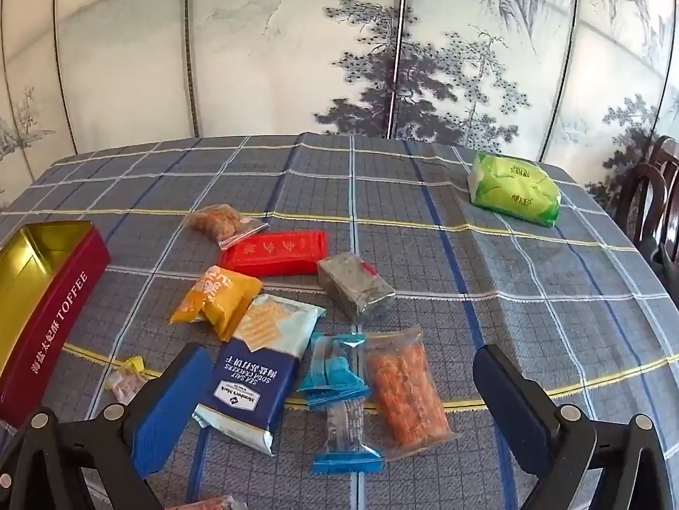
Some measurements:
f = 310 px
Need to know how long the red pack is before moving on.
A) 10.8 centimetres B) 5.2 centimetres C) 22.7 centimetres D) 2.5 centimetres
A
